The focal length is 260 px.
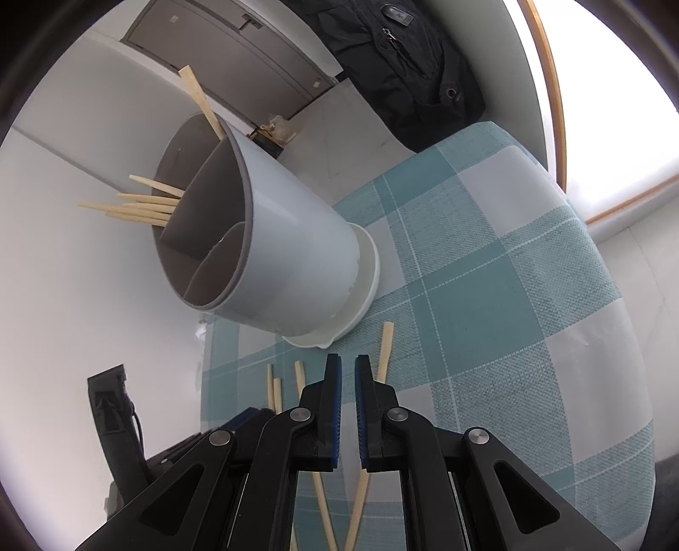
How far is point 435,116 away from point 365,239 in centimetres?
25.4

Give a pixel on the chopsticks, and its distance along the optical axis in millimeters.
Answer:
[384,352], 172 millimeters

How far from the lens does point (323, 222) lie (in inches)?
6.20

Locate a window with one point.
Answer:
(602, 85)

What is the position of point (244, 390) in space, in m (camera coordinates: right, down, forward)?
(-0.111, 0.104, 0.255)

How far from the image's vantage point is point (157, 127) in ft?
3.743

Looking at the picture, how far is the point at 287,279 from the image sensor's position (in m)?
0.142

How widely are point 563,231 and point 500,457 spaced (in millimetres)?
142

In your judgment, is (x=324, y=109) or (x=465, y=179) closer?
(x=465, y=179)

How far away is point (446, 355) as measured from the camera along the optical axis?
0.482 feet

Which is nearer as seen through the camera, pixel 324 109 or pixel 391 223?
pixel 391 223

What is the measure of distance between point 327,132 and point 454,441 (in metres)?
1.649

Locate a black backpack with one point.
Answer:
(407, 64)

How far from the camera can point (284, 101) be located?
6.014 ft

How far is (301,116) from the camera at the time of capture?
179.3 centimetres

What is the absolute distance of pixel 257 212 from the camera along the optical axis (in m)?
0.116

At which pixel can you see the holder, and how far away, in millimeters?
(293,259), 139 millimeters

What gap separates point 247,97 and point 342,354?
253.1 cm

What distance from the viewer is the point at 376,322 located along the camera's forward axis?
18.8cm

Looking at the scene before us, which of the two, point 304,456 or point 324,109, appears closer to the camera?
point 304,456

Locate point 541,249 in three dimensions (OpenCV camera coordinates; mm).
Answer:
(119, -28, 127)
